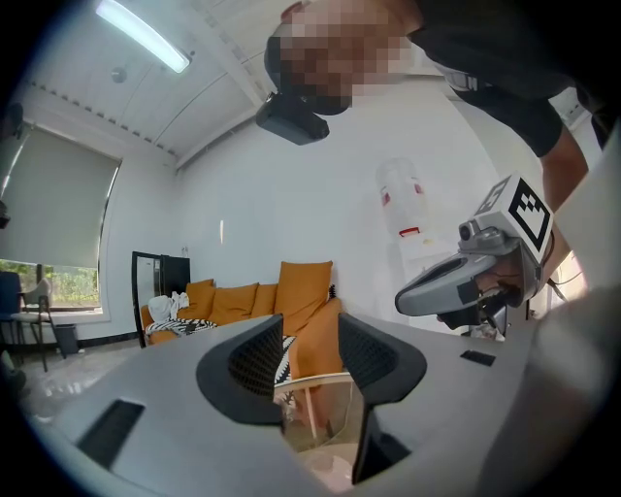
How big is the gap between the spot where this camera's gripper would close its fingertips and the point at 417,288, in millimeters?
100

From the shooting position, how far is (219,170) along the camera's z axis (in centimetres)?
175.2

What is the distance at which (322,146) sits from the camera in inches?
50.52

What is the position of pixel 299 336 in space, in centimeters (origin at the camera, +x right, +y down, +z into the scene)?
(-3.7, 32.5, 47.0)

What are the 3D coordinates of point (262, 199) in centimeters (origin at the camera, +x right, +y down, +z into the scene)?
(-48.2, -46.6, 142.0)

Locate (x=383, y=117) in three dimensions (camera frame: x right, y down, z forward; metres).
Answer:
(0.754, -1.298, 1.116)

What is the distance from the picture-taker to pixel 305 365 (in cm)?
37.6

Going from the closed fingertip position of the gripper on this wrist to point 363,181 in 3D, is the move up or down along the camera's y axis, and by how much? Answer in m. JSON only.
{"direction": "up", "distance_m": 0.586}

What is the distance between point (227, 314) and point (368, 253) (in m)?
1.215

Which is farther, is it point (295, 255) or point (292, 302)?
point (295, 255)

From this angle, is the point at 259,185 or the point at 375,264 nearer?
the point at 375,264

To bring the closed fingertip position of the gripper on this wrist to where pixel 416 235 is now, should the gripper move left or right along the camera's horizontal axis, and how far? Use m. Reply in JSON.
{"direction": "right", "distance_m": 0.565}

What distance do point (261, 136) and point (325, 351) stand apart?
7.293 ft

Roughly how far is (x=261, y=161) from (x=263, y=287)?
137.2 cm

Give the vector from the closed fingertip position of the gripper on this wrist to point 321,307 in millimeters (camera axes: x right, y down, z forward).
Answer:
(68, 347, 786)

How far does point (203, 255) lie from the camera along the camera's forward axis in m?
1.631

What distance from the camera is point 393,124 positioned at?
1080mm

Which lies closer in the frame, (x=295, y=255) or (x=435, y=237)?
(x=435, y=237)

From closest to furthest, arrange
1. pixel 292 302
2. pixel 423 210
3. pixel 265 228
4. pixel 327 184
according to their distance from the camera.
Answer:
pixel 423 210, pixel 292 302, pixel 327 184, pixel 265 228

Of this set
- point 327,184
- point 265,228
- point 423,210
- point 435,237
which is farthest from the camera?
point 265,228

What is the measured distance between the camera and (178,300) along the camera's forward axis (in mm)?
1248

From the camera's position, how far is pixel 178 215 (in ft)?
6.562

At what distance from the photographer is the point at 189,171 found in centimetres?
209.8

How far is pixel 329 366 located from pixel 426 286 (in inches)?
20.05

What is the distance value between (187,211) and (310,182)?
2035mm

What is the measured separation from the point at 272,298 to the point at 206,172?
2.212 meters

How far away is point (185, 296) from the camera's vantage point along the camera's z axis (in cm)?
130.6
